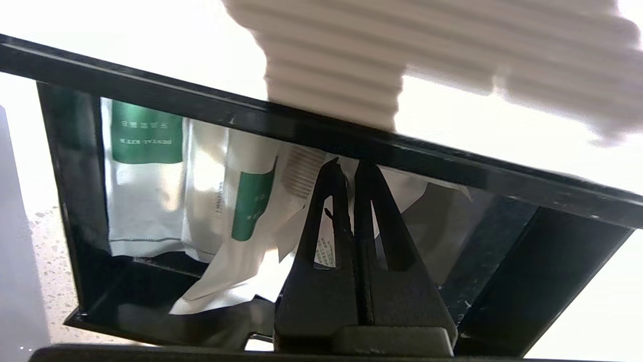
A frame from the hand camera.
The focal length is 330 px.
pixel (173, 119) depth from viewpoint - 0.13 metres
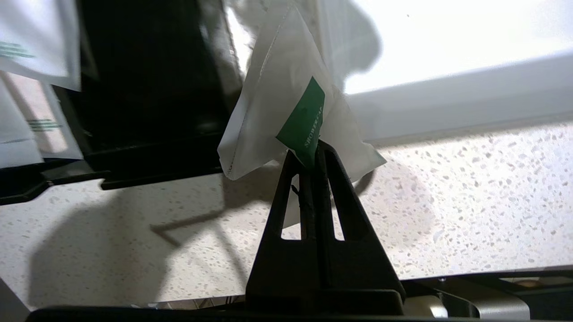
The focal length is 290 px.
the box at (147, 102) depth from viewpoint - 0.18 metres
